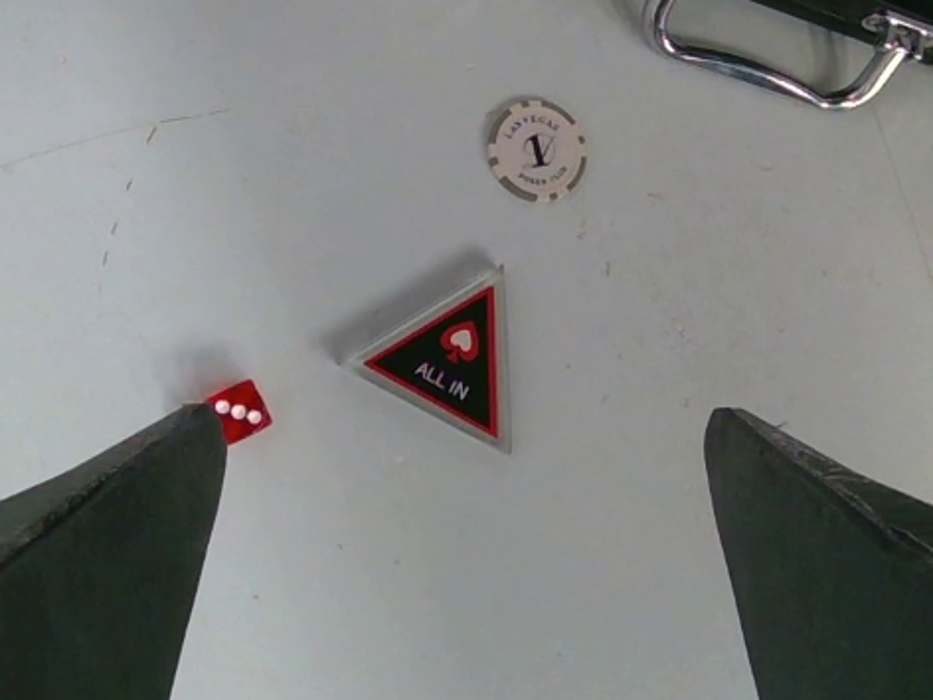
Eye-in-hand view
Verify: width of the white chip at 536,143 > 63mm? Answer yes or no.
no
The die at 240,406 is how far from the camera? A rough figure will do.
It's 281mm away.
